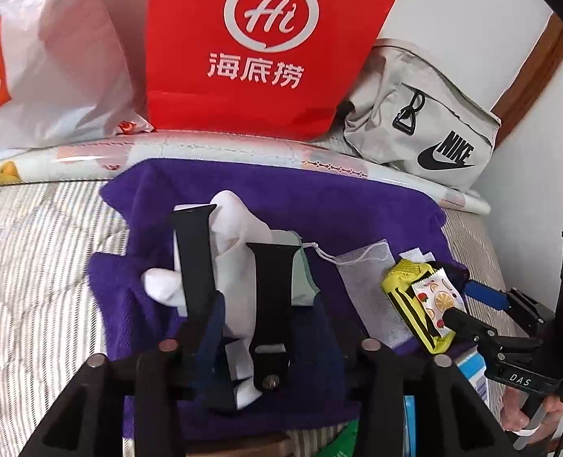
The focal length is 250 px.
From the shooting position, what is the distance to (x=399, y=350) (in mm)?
198

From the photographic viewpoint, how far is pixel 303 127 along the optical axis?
0.290 meters

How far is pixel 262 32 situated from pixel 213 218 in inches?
7.15

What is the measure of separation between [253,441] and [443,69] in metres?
0.432

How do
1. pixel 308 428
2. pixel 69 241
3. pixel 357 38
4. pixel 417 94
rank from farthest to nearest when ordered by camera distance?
pixel 417 94 → pixel 357 38 → pixel 69 241 → pixel 308 428

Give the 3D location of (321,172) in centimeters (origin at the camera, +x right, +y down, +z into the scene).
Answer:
(4.0, -5.6, 24.4)

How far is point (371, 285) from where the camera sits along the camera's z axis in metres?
0.226

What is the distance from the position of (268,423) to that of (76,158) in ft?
0.869

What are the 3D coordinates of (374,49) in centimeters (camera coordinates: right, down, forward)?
(12.4, -23.2, 24.8)

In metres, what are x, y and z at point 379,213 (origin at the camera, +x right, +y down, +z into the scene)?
(0.112, -0.018, 0.269)

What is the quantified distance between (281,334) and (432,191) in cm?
31.2

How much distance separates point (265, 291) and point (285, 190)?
0.121 meters

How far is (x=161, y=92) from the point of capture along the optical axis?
0.708ft

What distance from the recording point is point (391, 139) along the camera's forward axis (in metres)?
0.293

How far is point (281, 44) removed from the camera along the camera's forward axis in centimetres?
19.2

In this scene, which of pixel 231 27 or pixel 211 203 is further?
pixel 231 27

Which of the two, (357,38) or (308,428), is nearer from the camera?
(308,428)

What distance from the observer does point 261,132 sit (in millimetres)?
284

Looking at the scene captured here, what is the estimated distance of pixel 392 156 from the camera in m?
0.306

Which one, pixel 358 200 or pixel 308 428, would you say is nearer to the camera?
pixel 308 428

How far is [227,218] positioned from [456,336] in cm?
25.0

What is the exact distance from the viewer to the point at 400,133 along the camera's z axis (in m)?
0.287

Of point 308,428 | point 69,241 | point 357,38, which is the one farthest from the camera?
point 357,38
